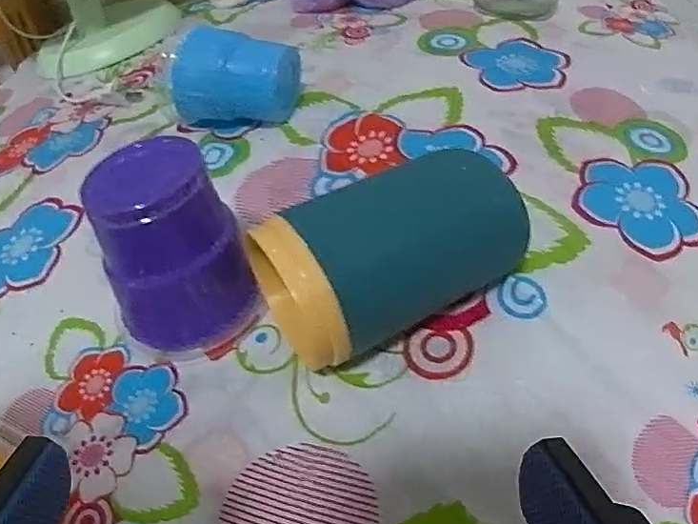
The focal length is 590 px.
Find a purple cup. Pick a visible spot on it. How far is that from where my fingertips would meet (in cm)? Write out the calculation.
Where the fingertips would meet: at (298, 443), depth ≈ 12.9 cm
Purple cup: at (173, 246), depth ≈ 22.6 cm
Forward = object depth - fingertip depth = 22.6 - 12.9 = 9.7 cm
Right of the fingertips ≈ -4.8 cm
Down from the fingertips ≈ -5.1 cm
Straight-line distance = sqrt(forward^2 + right^2 + down^2) = sqrt(9.7^2 + (-4.8)^2 + (-5.1)^2) = 12.0 cm
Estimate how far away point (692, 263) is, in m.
0.239
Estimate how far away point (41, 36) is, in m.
0.596
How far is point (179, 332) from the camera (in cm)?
24.9
